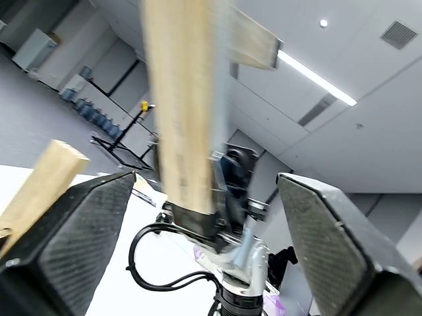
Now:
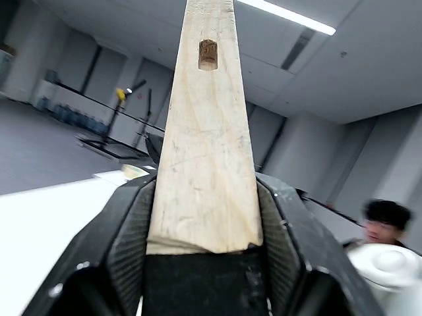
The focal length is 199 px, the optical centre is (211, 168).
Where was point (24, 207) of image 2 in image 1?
[18, 182]
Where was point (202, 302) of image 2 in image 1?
moved
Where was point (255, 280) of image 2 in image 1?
moved
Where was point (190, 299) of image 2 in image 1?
moved
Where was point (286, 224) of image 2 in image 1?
on the gripper
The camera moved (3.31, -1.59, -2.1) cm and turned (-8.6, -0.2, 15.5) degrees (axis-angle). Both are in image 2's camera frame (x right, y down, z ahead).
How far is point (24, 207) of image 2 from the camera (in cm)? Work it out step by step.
Same point in image 1: (18, 182)
Lens distortion: small
Corrected for the turn = (18, 182) rotated by (8.6, 0.2, -15.5) degrees = (29, 202)
Shift in x = 29 - 24 = 5 px, too small to triangulate
Depth by eye: about 52.1 cm
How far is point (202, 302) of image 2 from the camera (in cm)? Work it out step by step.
Same point in image 1: it moved, so can't triangulate
Depth by eye: about 6.2 cm
